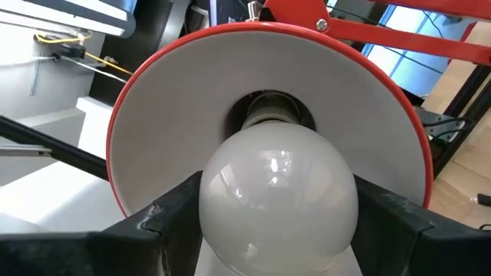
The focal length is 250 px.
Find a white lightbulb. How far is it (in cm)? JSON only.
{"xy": [278, 192], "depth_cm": 7.4}
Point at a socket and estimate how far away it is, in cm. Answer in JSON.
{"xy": [270, 115], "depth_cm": 11.0}
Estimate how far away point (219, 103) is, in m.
0.121
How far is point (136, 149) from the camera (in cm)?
12.6
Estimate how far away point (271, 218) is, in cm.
7.3
